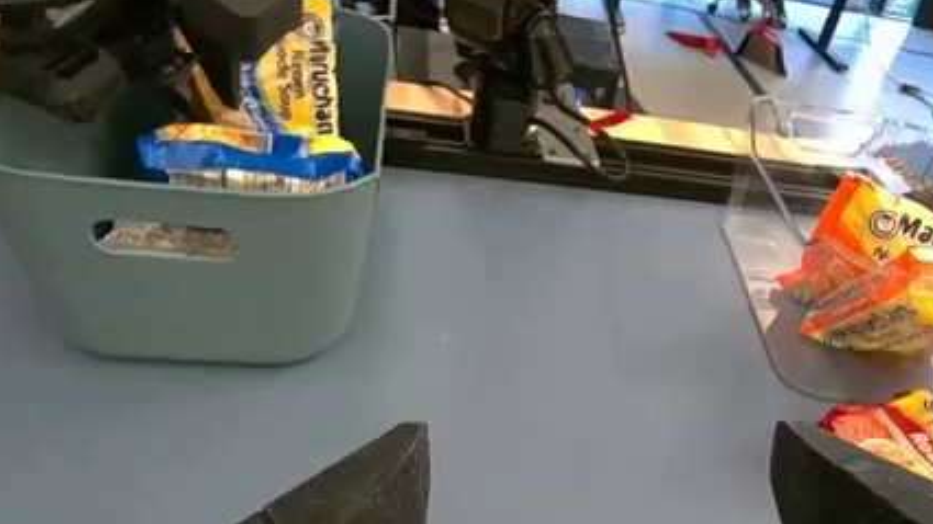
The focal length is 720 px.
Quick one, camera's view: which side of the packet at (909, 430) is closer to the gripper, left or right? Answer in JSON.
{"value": "left"}
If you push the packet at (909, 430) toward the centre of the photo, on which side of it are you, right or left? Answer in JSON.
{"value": "right"}
